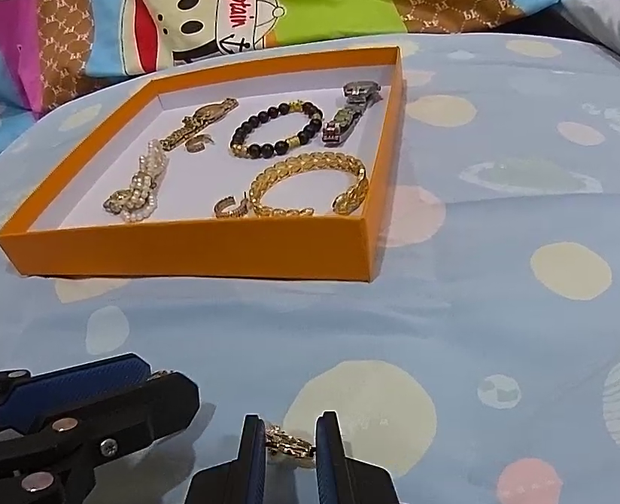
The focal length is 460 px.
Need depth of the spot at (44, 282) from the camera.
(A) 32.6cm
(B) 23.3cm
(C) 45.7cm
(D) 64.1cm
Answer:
B
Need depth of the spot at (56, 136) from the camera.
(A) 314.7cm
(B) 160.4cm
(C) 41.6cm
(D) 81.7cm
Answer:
C
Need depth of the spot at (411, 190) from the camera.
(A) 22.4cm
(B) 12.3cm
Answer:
A
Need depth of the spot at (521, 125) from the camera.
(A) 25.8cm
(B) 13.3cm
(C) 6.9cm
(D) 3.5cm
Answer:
A
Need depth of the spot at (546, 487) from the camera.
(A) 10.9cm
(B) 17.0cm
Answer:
A
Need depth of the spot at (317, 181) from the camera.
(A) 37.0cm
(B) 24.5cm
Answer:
B
